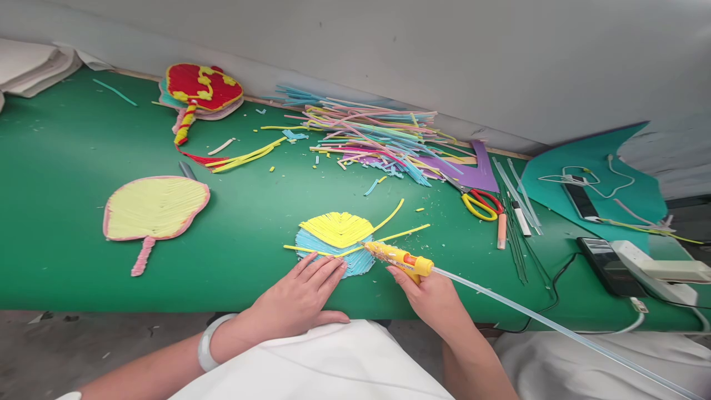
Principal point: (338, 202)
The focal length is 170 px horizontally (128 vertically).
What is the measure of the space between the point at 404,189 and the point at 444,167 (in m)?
0.182

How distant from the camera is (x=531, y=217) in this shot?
0.462 m

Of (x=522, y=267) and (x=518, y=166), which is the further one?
(x=518, y=166)

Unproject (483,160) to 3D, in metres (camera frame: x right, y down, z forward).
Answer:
(0.444, -0.170, 0.534)

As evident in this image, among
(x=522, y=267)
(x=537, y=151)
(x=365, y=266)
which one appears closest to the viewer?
(x=365, y=266)

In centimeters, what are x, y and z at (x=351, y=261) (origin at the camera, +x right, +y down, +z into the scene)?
(2.2, 13.6, 30.5)

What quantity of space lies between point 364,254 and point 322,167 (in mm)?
255

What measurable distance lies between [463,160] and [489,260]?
1.178ft

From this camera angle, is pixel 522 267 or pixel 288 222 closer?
pixel 288 222

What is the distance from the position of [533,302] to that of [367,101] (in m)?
0.692

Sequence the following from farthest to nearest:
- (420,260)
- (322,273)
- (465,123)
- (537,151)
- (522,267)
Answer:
(537,151)
(465,123)
(522,267)
(322,273)
(420,260)

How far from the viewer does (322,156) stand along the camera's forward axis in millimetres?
411

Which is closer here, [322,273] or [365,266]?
[322,273]

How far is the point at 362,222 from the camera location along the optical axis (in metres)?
0.337

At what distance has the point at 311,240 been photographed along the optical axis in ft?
1.008

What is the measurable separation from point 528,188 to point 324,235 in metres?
0.641

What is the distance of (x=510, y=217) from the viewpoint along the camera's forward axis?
1.475 feet

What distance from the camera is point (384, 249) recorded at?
0.871ft

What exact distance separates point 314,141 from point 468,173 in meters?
0.443

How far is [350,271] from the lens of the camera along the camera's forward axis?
0.296 metres

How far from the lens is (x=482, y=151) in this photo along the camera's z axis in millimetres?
552

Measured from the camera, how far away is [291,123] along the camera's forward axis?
43.8 centimetres

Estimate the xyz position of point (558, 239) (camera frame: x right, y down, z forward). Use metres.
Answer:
(0.574, 0.128, 0.456)
